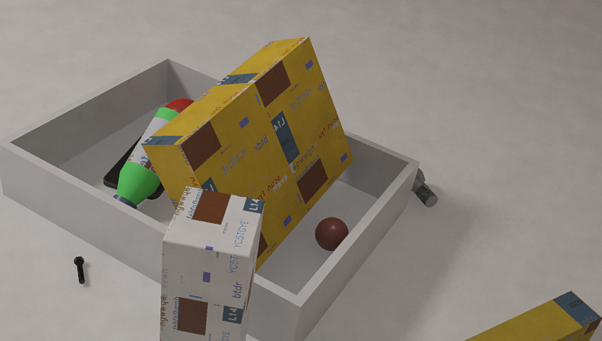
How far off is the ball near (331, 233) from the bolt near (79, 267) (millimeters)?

approx 277 mm

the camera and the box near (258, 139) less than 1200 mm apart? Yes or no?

yes

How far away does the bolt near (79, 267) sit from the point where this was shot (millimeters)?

Depth: 730 mm.

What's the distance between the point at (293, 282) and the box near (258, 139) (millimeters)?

Estimated: 165 mm.

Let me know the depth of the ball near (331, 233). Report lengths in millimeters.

The camera is 787 mm from the ball near (331, 233).

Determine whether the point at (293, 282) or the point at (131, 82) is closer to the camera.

The point at (293, 282), I think.

